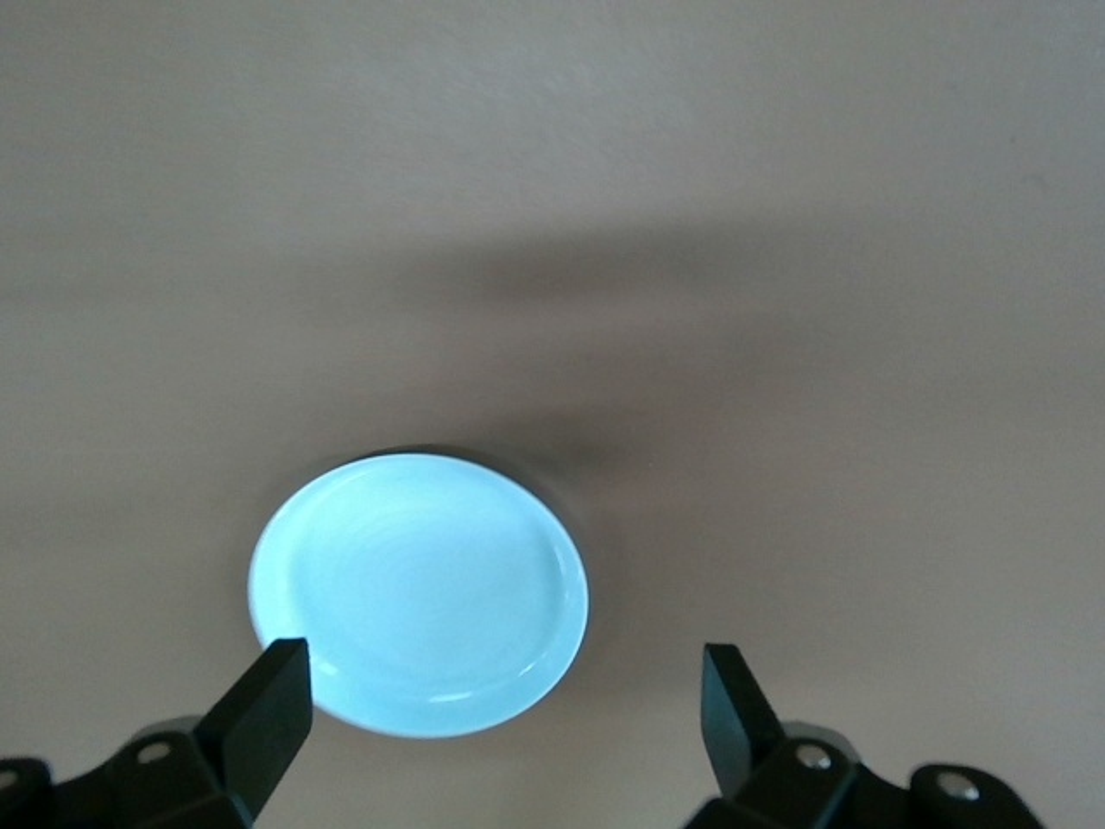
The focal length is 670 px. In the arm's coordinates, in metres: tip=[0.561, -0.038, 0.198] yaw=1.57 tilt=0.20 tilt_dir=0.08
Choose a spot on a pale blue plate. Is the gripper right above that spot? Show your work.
Pale blue plate: at (432, 582)
Going straight down, the gripper lands at: (525, 415)
Error right in the image ≈ -0.056 m
Error up in the image ≈ -0.102 m
Image right, in the arm's axes = (cos(yaw), sin(yaw)) = (cos(1.57), sin(1.57)) = (0.001, 1.000)
Image up, in the arm's axes = (-sin(yaw), cos(yaw)) = (-1.000, 0.001)
Move = error right × image right + error up × image up = -0.056 × (0.001, 1.000) + (-0.102) × (-1.000, 0.001) = (0.102, -0.056) m
Goal = tip + move = (0.561, -0.038) + (0.102, -0.056) = (0.663, -0.094) m
Length of the move = √(0.102² + (-0.056)²) = 0.116 m
Lined up (within 0.02 m)? 0.116 ≥ 0.02, so no
